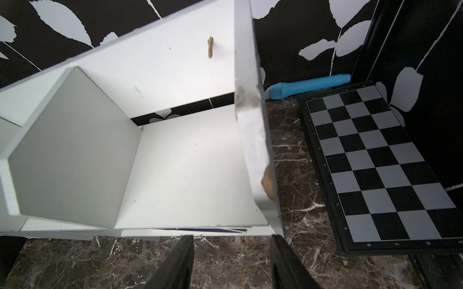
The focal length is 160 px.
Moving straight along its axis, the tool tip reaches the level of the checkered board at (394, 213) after 14.5 cm.
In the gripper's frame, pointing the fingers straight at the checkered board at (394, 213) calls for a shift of 28.2 cm right and 13.2 cm down.
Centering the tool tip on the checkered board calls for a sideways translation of 28.2 cm right.
